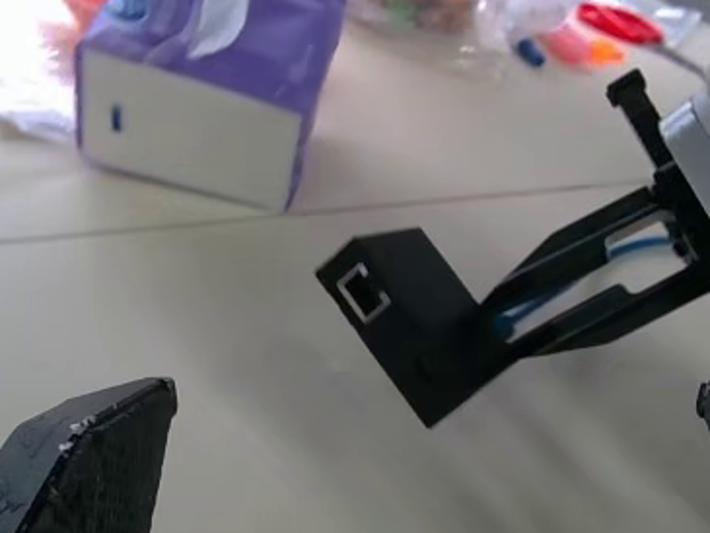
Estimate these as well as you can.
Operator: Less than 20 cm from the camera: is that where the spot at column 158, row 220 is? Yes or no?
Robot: no
